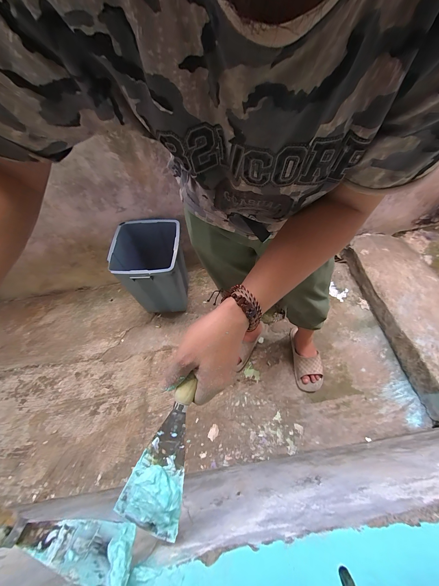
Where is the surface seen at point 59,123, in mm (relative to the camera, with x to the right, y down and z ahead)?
(-141, -150, 204)

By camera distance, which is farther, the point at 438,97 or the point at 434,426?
the point at 434,426

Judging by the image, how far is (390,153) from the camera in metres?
0.210

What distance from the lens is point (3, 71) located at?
172 mm

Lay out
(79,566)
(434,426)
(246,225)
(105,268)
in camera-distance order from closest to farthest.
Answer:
1. (79,566)
2. (246,225)
3. (434,426)
4. (105,268)

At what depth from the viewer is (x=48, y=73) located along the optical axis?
0.584ft

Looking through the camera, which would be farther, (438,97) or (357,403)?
(357,403)

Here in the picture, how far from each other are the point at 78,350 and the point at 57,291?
0.382m

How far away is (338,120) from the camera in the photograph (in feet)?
0.594

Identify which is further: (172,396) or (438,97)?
(172,396)

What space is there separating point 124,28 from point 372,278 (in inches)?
48.50

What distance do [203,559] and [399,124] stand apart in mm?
404

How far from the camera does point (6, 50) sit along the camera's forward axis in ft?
0.542

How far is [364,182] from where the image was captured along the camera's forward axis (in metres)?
0.241

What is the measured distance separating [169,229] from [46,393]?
2.946ft

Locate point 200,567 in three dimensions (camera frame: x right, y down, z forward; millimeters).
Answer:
(-17, 239, 202)

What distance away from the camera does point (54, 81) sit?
0.601 feet

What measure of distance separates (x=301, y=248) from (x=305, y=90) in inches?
6.15

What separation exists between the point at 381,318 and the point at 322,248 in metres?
0.969

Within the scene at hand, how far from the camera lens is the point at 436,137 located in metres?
0.194

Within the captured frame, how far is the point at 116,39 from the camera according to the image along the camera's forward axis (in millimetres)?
166

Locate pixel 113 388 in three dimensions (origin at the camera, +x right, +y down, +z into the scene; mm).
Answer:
(-459, 413, 1001)

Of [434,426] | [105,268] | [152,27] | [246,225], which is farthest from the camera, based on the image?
[105,268]
